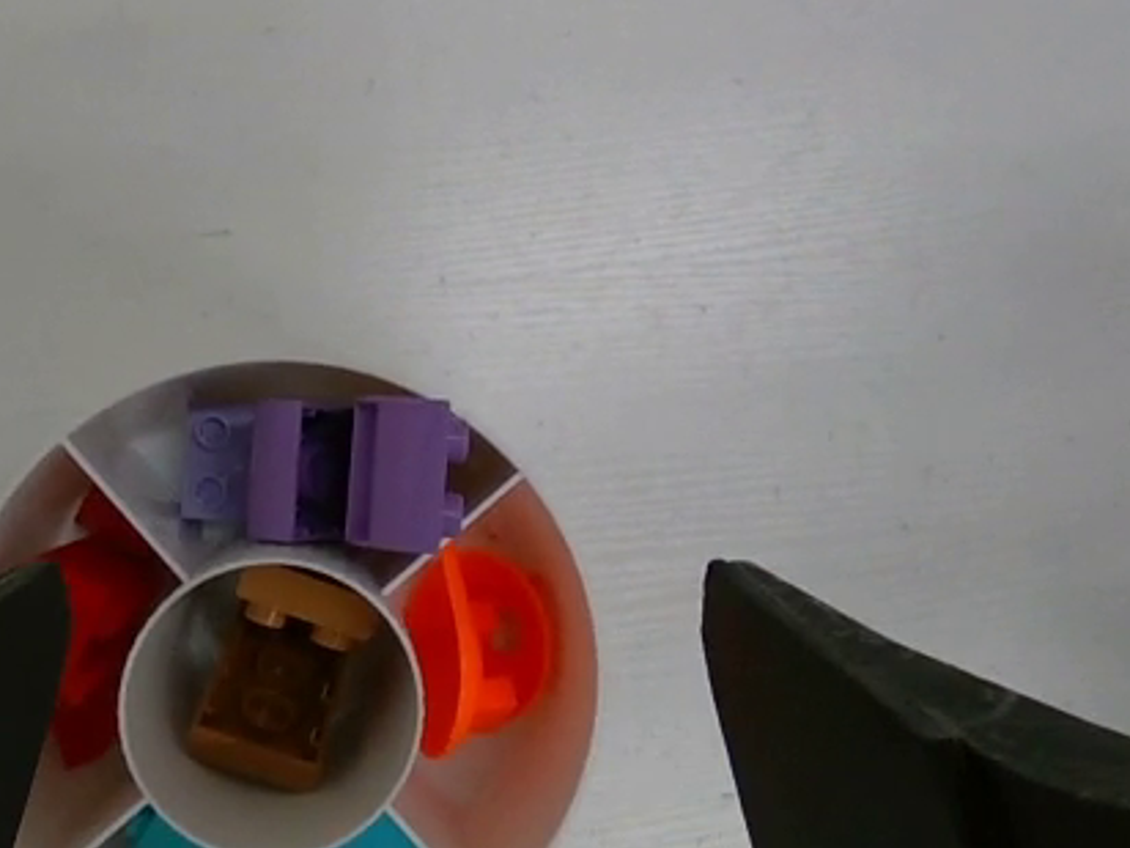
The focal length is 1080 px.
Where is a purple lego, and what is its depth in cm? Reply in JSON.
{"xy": [407, 440], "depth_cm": 21.8}
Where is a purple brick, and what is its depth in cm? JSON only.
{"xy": [297, 465], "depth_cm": 23.8}
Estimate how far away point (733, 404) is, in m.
0.345
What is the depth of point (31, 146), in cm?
32.4
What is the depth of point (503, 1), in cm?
33.6
